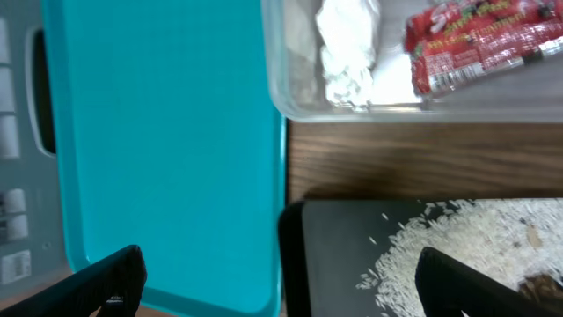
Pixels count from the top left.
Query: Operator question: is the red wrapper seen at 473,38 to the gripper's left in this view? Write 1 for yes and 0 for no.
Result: 0
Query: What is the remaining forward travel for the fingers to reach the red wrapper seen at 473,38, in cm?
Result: 13.7
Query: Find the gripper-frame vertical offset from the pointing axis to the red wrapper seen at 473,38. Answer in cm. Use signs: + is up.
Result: 6.5
